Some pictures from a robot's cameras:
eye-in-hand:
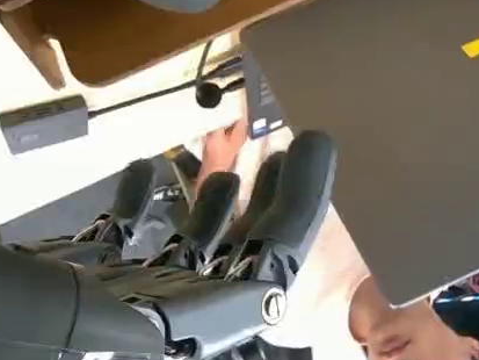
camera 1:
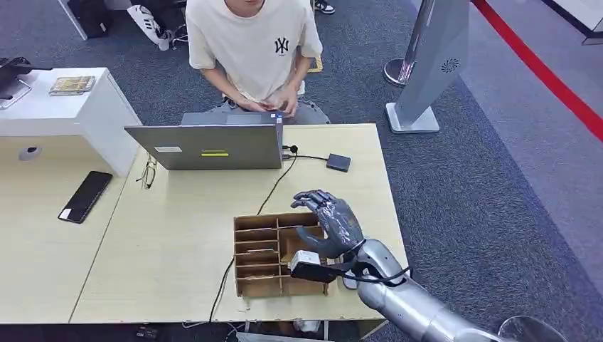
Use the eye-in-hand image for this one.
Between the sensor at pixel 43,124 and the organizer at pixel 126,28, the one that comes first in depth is the organizer.
